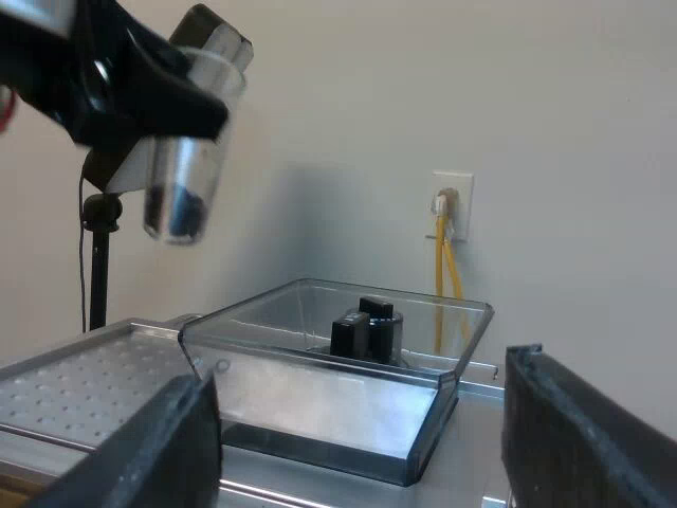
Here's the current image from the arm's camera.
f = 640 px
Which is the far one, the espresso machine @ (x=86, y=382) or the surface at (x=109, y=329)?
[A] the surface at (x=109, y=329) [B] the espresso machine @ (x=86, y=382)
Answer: A
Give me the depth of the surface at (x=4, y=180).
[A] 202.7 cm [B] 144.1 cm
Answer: B
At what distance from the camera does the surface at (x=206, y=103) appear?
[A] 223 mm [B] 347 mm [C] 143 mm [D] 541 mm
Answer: B
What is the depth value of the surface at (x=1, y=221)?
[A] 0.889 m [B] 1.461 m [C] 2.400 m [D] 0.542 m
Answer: B
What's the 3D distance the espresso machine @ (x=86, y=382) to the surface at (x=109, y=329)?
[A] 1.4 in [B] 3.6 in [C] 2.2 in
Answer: B
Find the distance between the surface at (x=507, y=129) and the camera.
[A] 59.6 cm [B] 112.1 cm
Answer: B
